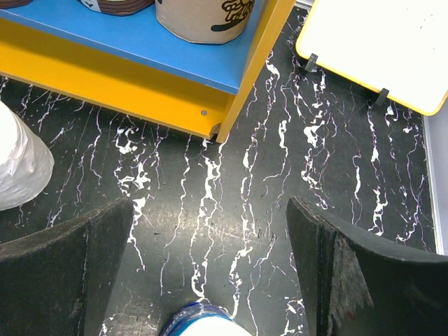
How far in front of the tool tip does the cream-wrapped roll at pixel (26, 162) sit along the approach axis, ignoring sideways offset? [millimeters] Answer in a sentence.
That'd be 118 millimeters.

Is the cream paper-wrapped roll at pixel (199, 21) less than 98 millimeters from the gripper's fingertips? Return a boolean.
false

State whether the cream-wrapped roll at pixel (26, 162) appears left or right of the gripper. Tell me briefly.
Left.

